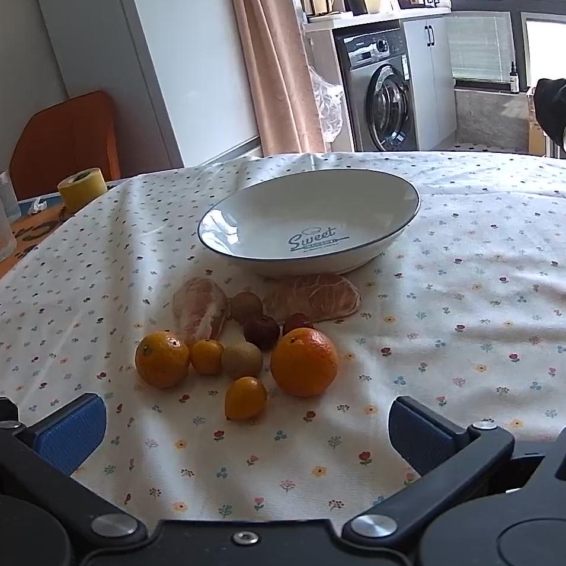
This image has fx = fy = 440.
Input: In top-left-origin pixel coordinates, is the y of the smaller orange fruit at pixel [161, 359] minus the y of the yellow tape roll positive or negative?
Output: positive
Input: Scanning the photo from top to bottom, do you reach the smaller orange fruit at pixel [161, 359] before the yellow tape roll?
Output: no
